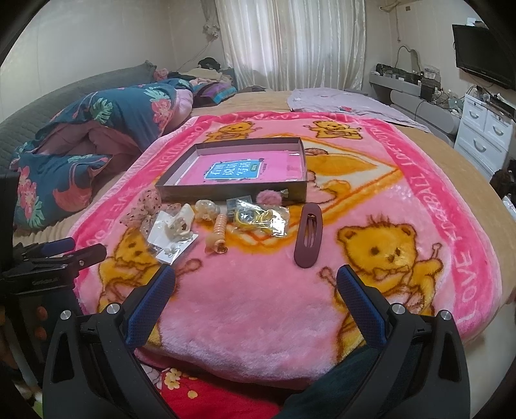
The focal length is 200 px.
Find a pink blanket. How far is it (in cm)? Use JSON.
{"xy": [387, 200], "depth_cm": 31.5}
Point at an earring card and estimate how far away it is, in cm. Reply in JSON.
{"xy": [171, 250], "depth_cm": 25.7}
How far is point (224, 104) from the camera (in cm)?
123.1
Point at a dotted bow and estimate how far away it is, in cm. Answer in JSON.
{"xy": [142, 211], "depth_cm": 30.2}
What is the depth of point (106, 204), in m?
0.415
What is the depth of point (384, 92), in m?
1.936
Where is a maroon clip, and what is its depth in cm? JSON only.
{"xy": [309, 238], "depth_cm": 25.5}
